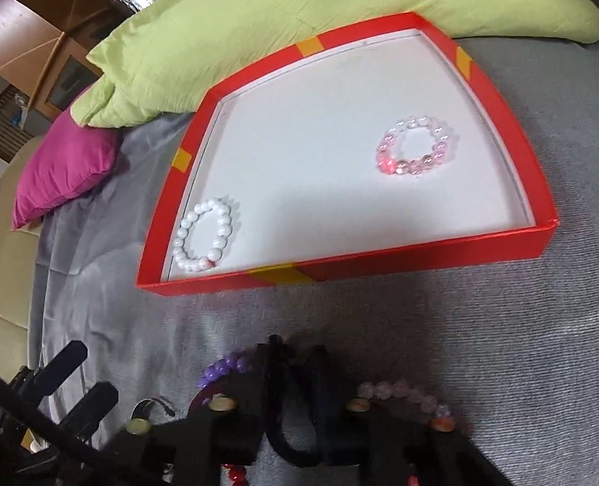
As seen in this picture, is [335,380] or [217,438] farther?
[335,380]

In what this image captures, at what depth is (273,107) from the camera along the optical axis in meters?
0.248

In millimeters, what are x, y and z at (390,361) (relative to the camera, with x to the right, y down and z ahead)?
(41, 51, 108)

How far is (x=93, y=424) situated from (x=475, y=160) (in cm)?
25.8

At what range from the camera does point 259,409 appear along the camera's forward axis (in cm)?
7.3

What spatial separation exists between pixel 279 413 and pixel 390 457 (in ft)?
0.266

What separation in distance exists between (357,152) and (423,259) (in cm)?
8.8

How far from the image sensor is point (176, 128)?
1.332 ft

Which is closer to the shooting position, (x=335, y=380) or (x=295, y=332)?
(x=335, y=380)

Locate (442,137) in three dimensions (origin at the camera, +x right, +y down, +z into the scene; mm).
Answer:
(84, -64, 138)

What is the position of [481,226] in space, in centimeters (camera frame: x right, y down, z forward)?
(8.7, -1.1, 11.1)

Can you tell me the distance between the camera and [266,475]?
0.341 ft

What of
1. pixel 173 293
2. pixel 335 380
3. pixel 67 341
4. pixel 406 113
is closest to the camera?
pixel 335 380

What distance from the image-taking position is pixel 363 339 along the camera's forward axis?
0.390 ft

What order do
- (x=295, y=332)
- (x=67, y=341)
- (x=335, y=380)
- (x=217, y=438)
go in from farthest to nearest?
(x=67, y=341) → (x=295, y=332) → (x=335, y=380) → (x=217, y=438)

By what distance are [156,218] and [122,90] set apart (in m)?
0.270

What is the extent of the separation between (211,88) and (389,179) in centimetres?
27.5

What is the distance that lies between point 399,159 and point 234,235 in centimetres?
12.0

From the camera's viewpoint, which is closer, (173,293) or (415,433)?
(415,433)

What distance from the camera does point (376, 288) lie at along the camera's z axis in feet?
0.417

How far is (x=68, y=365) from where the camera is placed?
133mm

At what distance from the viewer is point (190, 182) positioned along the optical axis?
258 millimetres

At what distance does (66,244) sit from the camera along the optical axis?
46.3cm
